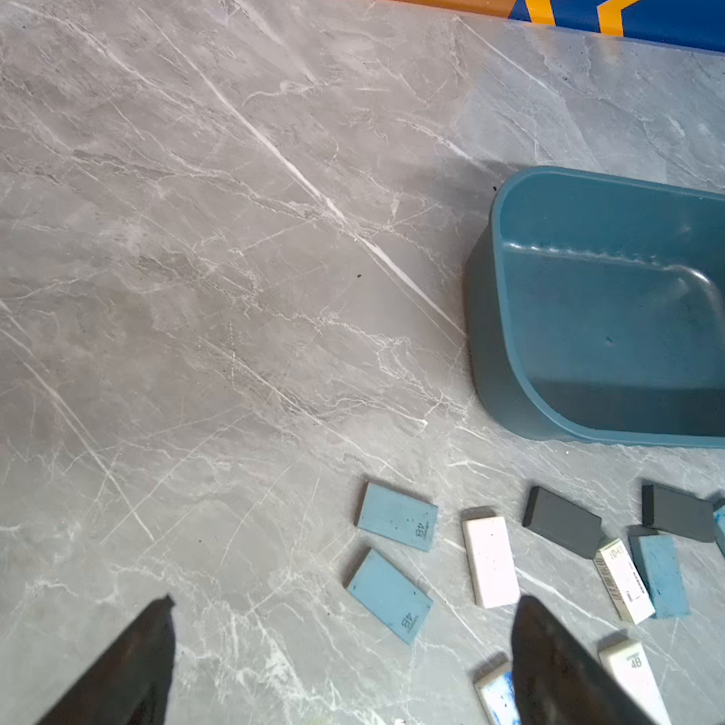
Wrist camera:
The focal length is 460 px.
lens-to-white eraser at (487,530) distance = 27.0 cm
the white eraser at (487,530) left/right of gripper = right
